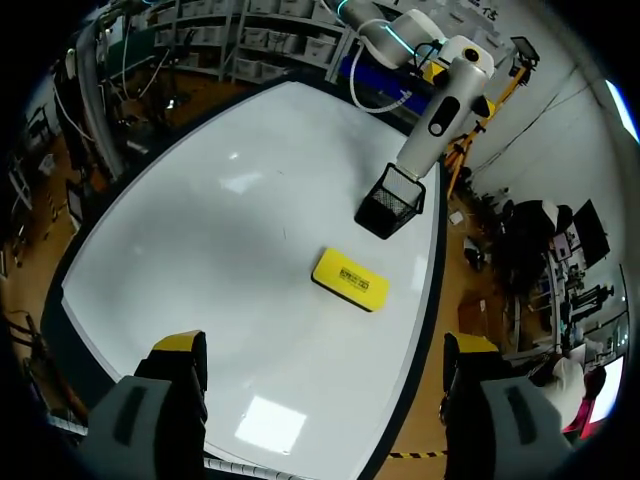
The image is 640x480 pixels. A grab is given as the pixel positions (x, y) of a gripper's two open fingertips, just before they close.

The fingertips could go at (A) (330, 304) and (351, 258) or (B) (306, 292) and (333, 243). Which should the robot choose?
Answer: A

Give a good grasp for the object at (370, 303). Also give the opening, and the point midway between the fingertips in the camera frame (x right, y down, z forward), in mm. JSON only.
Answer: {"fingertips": [[333, 309], [349, 255]], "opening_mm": 89, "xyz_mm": [25, 53, 303]}

